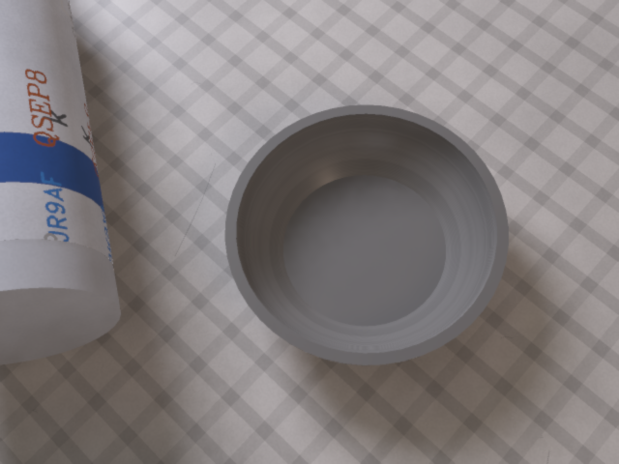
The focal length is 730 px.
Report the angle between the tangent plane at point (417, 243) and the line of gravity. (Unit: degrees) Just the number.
90
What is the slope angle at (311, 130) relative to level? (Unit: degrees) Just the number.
75
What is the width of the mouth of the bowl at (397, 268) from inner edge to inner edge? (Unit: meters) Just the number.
0.09
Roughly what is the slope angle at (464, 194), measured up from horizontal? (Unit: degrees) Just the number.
53
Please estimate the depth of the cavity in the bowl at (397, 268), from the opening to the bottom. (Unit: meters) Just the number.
0.02
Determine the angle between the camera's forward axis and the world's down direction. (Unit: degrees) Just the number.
23
